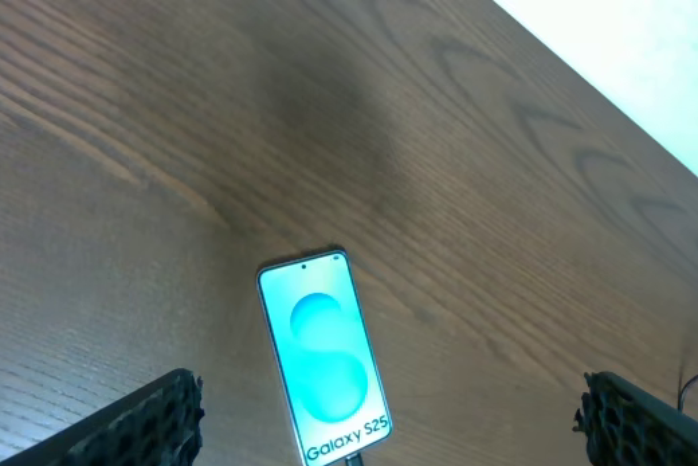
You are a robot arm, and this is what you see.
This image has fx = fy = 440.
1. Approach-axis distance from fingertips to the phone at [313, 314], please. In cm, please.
approx. 19.0 cm
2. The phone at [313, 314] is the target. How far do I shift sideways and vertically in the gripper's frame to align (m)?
left: 0.055 m; down: 0.114 m
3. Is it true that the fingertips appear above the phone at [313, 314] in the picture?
no
